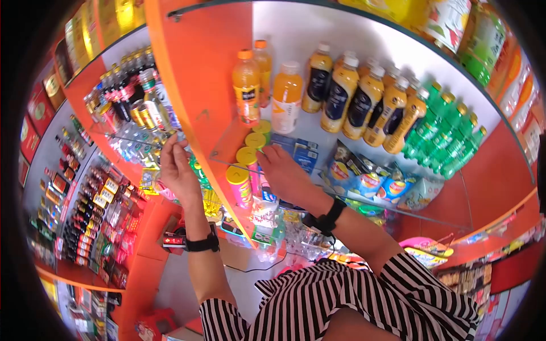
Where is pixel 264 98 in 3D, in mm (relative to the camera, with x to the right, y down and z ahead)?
(-61, -218, 463)

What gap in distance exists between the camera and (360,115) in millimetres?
395

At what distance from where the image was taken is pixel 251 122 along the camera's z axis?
0.436 meters

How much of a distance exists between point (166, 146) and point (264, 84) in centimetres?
31.5

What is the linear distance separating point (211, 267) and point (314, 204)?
224mm

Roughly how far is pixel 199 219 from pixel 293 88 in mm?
319

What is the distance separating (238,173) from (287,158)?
0.205 m

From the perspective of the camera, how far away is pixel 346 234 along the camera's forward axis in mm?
292

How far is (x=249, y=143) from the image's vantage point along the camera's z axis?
0.563m

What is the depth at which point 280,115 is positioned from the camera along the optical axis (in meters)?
0.394

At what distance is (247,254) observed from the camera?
1711 millimetres

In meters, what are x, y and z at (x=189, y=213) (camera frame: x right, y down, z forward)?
(-0.168, 0.068, 0.266)

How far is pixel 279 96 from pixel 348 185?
0.440 metres

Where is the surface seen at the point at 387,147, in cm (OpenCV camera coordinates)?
(29.6, -7.9, 44.4)

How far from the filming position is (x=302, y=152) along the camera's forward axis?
653 mm

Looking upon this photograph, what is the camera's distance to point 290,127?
0.424m

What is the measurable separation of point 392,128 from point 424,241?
48.1 centimetres

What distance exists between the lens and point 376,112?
38.2 cm
